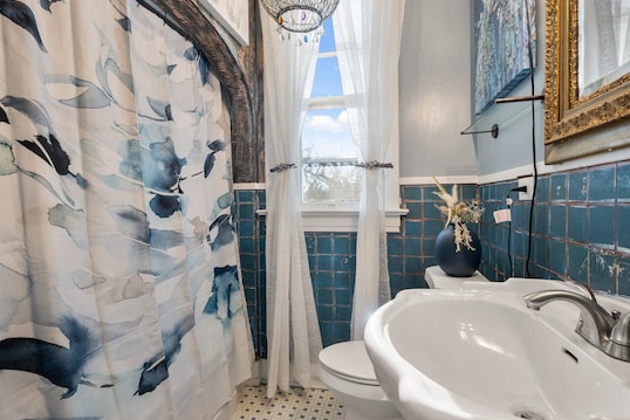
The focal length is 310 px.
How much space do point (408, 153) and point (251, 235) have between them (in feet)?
3.59

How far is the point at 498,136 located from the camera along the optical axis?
4.64 ft

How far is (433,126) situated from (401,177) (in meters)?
0.35

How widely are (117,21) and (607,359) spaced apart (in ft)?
5.18

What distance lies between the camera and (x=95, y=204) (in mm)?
949

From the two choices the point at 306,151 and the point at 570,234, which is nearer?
the point at 570,234

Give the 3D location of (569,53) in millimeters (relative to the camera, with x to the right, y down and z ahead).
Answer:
(672, -415, 820)

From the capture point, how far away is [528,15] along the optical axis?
1.05 meters

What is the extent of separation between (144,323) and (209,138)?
0.95m

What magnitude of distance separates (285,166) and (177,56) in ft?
2.43

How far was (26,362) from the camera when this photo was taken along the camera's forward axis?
2.47 ft

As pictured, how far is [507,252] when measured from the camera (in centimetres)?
130

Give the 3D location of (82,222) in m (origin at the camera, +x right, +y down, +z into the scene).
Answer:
(-0.66, 0.04, 0.87)

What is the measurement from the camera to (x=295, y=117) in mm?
1764

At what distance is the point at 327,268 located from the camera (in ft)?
6.21

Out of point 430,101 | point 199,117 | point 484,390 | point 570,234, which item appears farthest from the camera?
point 430,101

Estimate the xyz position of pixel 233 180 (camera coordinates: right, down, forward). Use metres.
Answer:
(-0.53, -0.19, 1.98)

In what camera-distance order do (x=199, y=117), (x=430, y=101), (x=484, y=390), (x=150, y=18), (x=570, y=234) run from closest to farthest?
(x=484, y=390) → (x=570, y=234) → (x=150, y=18) → (x=199, y=117) → (x=430, y=101)

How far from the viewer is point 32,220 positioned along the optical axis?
0.76 meters

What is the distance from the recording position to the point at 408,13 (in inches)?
71.4

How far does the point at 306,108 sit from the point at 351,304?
1208 millimetres

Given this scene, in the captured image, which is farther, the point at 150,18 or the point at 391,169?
the point at 391,169

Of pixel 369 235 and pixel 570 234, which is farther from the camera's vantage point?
pixel 369 235
